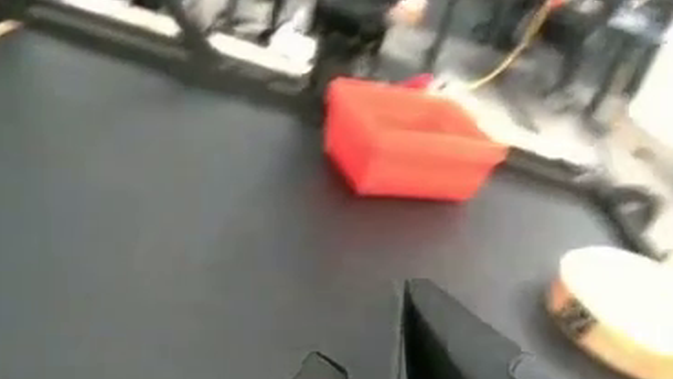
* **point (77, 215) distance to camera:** 413 mm
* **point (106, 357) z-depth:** 316 mm
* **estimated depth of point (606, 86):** 4651 mm
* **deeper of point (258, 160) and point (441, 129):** point (441, 129)
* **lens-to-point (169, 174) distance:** 494 mm
